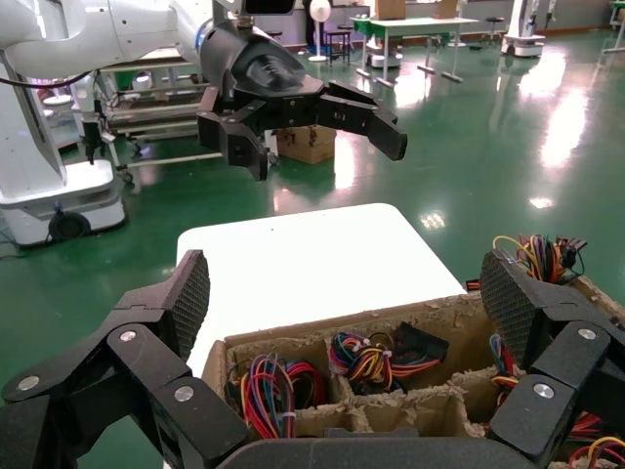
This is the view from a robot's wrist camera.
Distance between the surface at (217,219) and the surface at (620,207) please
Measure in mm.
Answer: I'd say 2225 millimetres.
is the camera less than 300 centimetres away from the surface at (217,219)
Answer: Yes
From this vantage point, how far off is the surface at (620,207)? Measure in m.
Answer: The depth is 2.303 metres.
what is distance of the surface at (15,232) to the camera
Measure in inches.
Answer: It's about 82.5 inches away.
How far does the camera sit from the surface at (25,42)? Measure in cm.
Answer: Maybe 52.0 centimetres.
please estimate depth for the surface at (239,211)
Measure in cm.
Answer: 245.8 centimetres from the camera.
